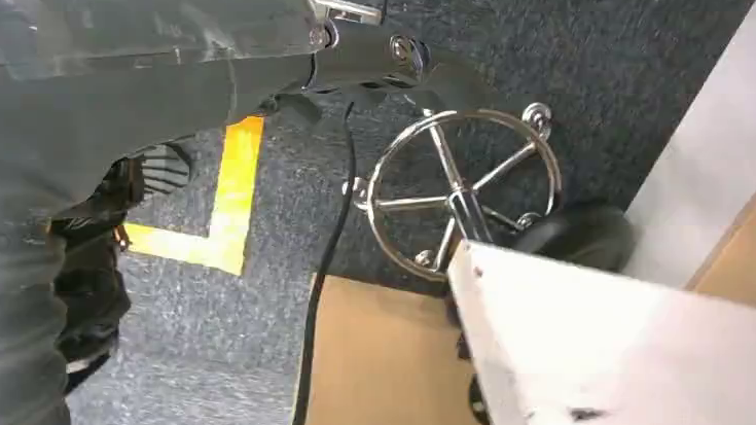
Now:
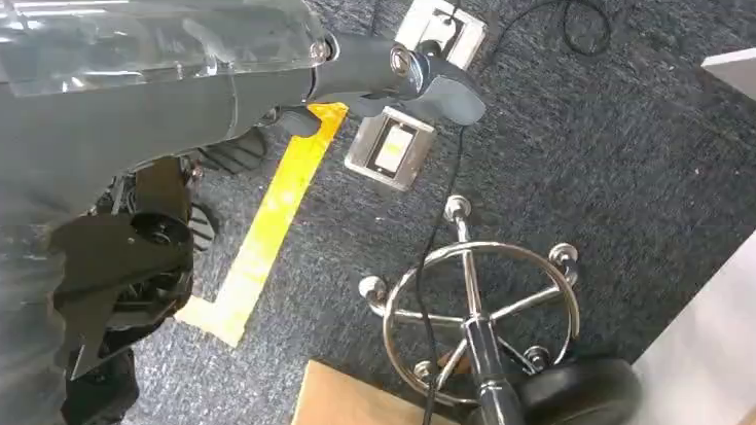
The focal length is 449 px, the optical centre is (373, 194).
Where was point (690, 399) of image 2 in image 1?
[680, 226]
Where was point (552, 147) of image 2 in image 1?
[503, 3]
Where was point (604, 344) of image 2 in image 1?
[592, 197]
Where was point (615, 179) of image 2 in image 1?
[574, 24]
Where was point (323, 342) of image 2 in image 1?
[322, 253]
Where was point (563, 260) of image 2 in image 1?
[536, 120]
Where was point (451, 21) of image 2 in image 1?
out of view
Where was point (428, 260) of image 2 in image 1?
[398, 142]
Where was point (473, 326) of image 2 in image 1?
[456, 199]
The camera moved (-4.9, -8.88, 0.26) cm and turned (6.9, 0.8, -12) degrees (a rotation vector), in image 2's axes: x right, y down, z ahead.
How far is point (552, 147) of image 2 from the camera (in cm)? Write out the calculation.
Match in image 1: (503, 3)
Lens distortion: small
Corrected for the turn = (503, 3) rotated by (-6.9, -0.8, 12) degrees = (521, 93)
Parallax in y = 93 − 147 = -54 px
Pixels from centre = 93 − 194 = -101 px
Depth = (focal length × move down − pixels from centre × move ahead) ÷ parallax = (449 × (-8.88) − (-101) × 0.26) ÷ (-54) = (-3987.12 − (-26.26)) ÷ (-54) = -3960.86 ÷ (-54) = 73.3 cm
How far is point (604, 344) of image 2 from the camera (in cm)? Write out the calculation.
Match in image 1: (592, 197)
Lens distortion: small
Corrected for the turn = (592, 197) rotated by (-6.9, -0.8, 12) degrees = (576, 296)
Parallax in y = 296 − 344 = -48 px
Pixels from centre = 296 − 194 = 102 px
Depth = (focal length × move down − pixels from centre × move ahead) ÷ parallax = (449 × (-8.88) − 102 × 0.26) ÷ (-48) = (-3987.12 − 26.52) ÷ (-48) = -4013.64 ÷ (-48) = 83.6 cm
